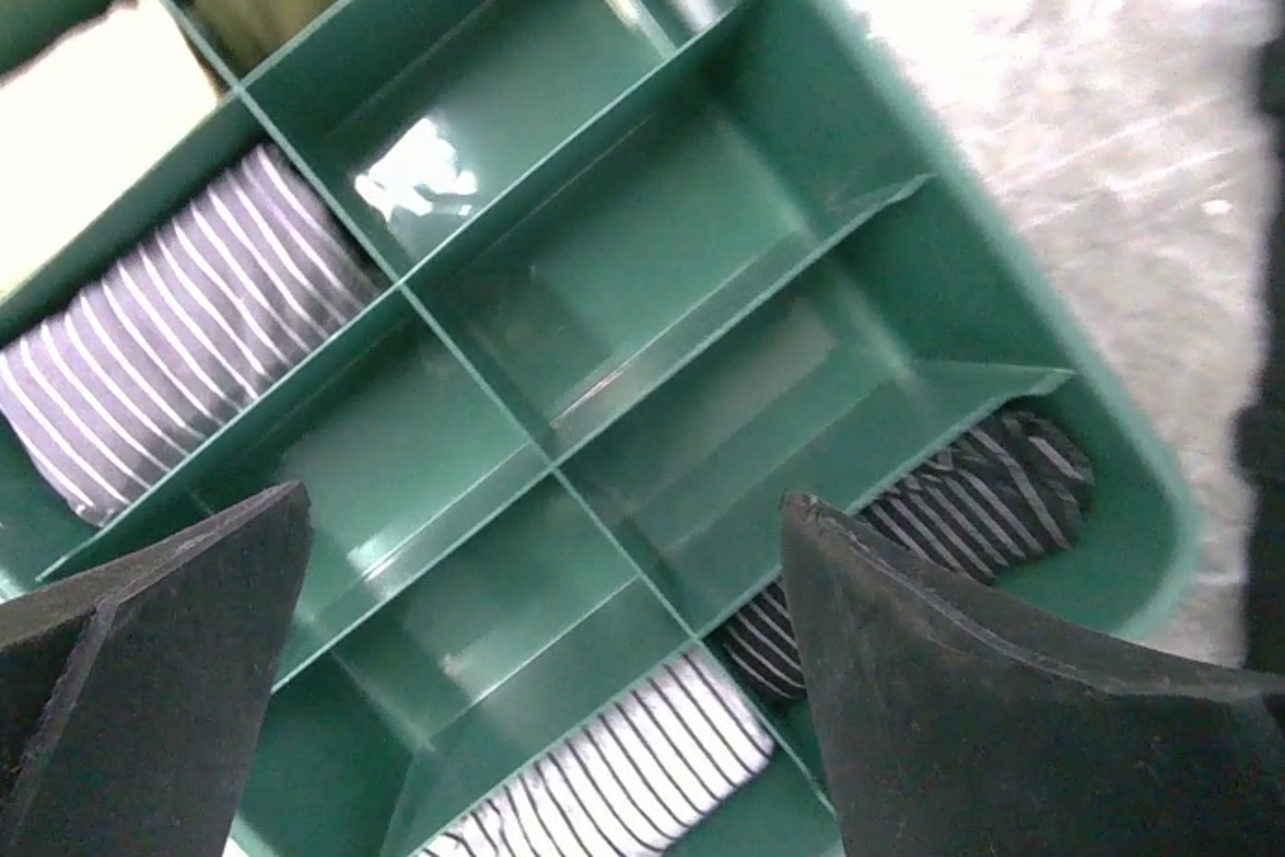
The overall length of the striped cloth seen at x=130, y=375 works out to 10.0 cm.
The estimated width of the striped cloth seen at x=130, y=375 is 5.0 cm.
